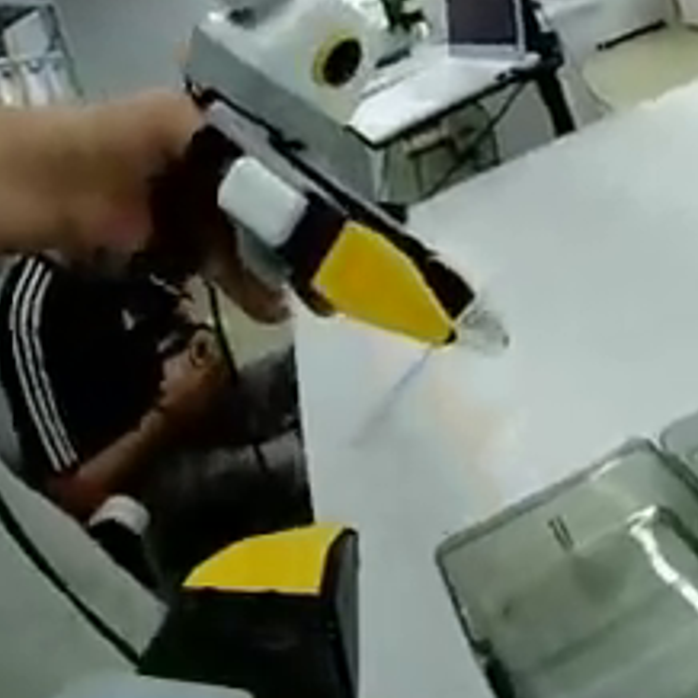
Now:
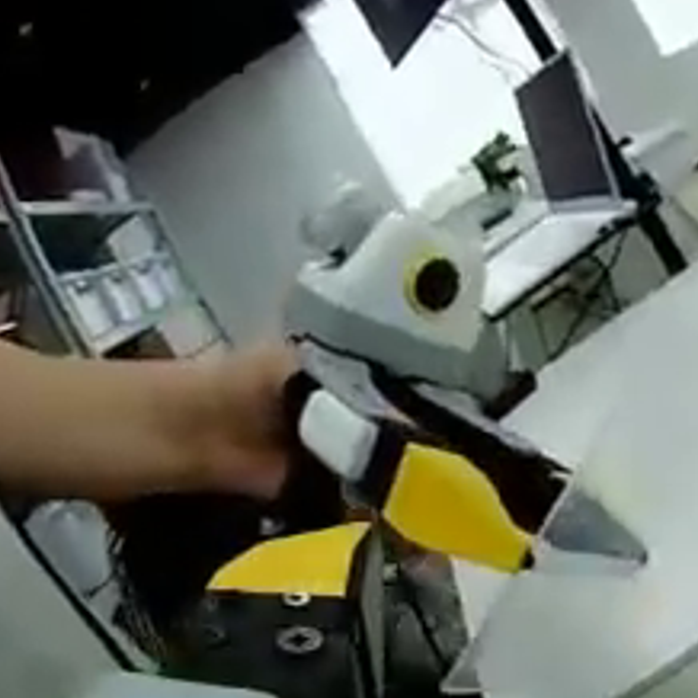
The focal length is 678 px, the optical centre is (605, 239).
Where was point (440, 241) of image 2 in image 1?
[354, 26]
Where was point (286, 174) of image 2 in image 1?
out of view
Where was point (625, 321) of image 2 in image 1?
[507, 172]
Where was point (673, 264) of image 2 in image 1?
[562, 126]
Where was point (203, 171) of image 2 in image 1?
out of view
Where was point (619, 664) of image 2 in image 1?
[457, 498]
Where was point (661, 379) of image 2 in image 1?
[535, 231]
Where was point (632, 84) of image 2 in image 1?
out of view
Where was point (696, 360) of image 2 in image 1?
[573, 218]
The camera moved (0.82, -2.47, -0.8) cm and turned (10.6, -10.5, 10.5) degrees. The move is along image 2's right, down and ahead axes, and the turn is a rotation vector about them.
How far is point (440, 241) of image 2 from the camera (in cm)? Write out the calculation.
Same point in image 1: (354, 26)
Lens distortion: too large to triangulate
Estimated depth ≈ 27.6 cm
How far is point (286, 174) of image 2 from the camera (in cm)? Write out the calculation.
Same point in image 1: out of view, so can't triangulate
Estimated depth ≈ 408.3 cm
